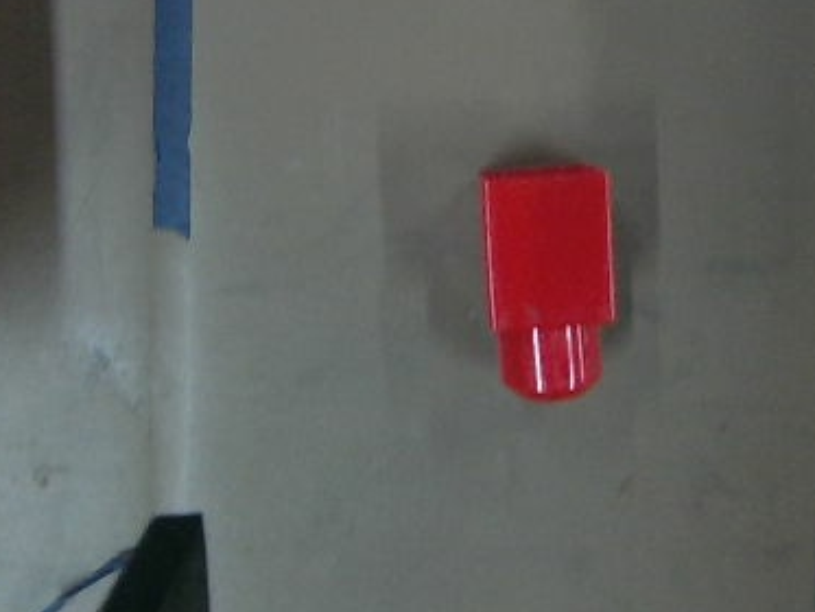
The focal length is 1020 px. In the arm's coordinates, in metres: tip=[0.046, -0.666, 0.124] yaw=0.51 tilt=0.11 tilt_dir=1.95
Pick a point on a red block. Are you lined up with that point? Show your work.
Red block: pixel (547, 219)
Going straight down, the gripper lands at: (471, 377)
Error right in the image ≈ 0.018 m
Error up in the image ≈ 0.045 m
Image right, in the arm's axes = (cos(yaw), sin(yaw)) = (cos(0.51), sin(0.51)) = (0.873, 0.488)
Image up, in the arm's axes = (-sin(yaw), cos(yaw)) = (-0.488, 0.873)
Move = error right × image right + error up × image up = 0.018 × (0.873, 0.488) + 0.045 × (-0.488, 0.873) = (-0.006, 0.048) m
Target = tip + move = (0.046, -0.666) + (-0.006, 0.048) = (0.040, -0.618) m
Length of the move = √((-0.006)² + 0.048²) = 0.048 m
Lined up (within 0.02 m)? 0.048 ≥ 0.02, so no
